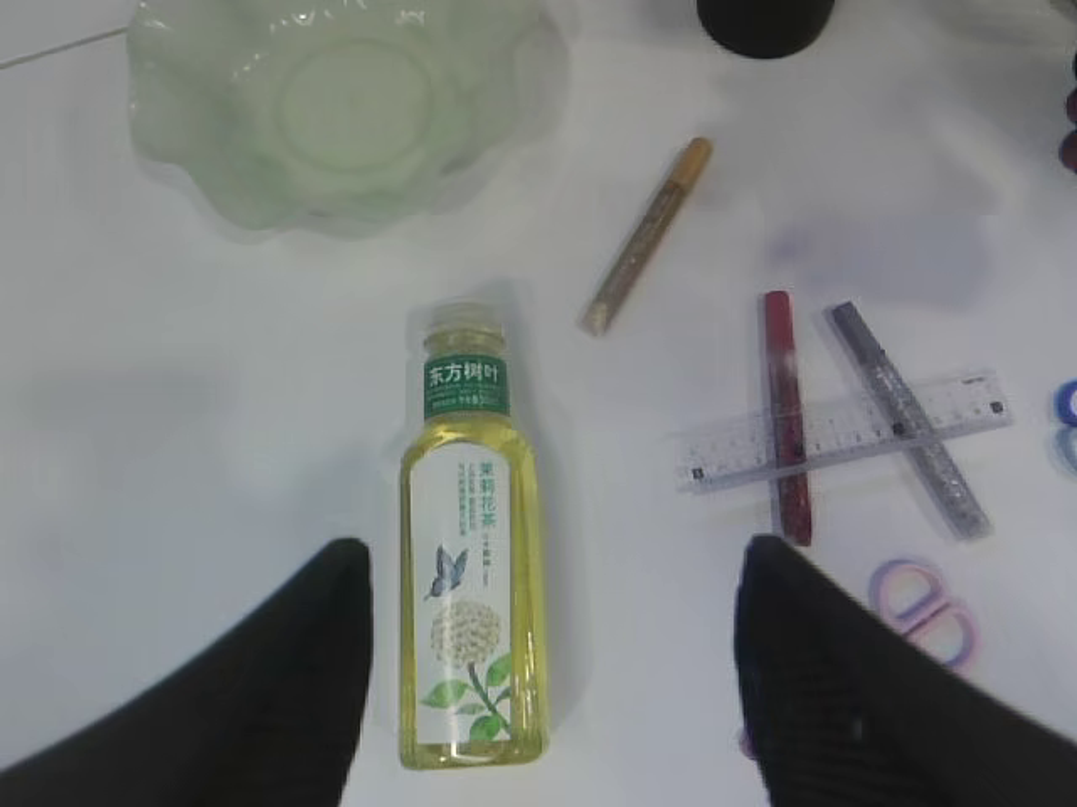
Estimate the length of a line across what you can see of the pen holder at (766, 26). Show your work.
Physical size ~ 6.6 cm
Opposite edges: (705, 30), (822, 30)
Size in the image = 822 - 705 = 117 px
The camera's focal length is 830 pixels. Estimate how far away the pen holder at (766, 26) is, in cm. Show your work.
Depth = focal length * physical size / size in the image = 830 * 6.6 / 117 = 46.8 cm
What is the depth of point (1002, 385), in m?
0.424
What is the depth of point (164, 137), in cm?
44.0
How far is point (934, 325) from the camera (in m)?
0.436
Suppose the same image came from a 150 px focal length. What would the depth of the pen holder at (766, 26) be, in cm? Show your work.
Depth = focal length * physical size / size in the image = 150 * 6.6 / 117 = 8.5 cm
